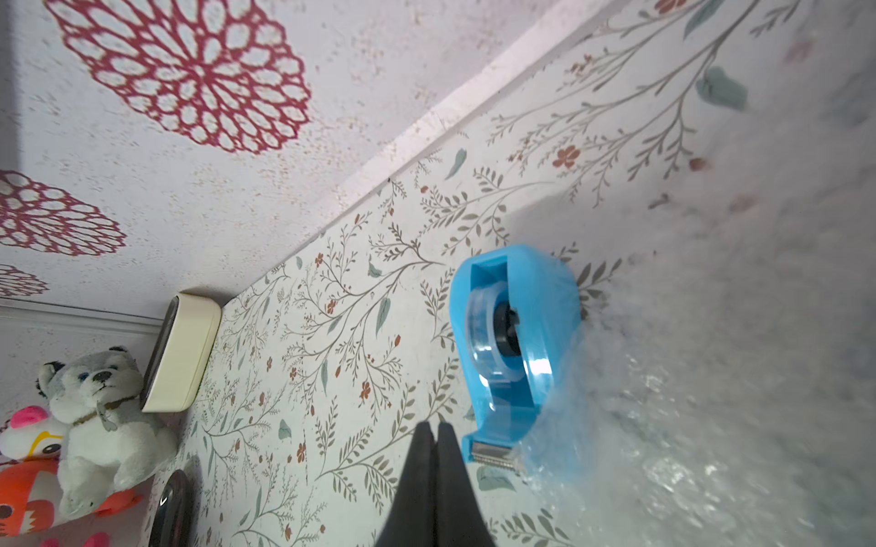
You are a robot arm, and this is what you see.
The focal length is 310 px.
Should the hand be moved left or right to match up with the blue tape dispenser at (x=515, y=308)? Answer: right
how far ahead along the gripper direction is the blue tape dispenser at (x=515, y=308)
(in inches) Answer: approx. 2.1 inches
